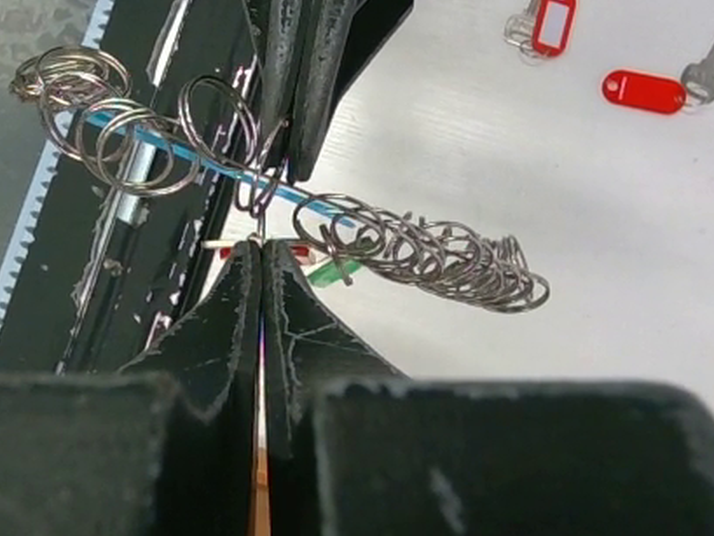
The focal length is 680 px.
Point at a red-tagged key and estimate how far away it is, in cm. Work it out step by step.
Location: (627, 88)
Opposite edges: (603, 83), (685, 100)
Span in pixels = sqrt((685 - 603)^2 + (100 - 83)^2) = 84 px
Physical span: about 4.9 cm
Depth = focal length * physical span / span in pixels = 680 * 4.9 / 84 = 39.7 cm
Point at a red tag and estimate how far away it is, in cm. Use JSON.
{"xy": [557, 4], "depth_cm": 44.0}
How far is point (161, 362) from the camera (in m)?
0.083
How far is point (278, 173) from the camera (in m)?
0.152
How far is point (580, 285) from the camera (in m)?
0.410
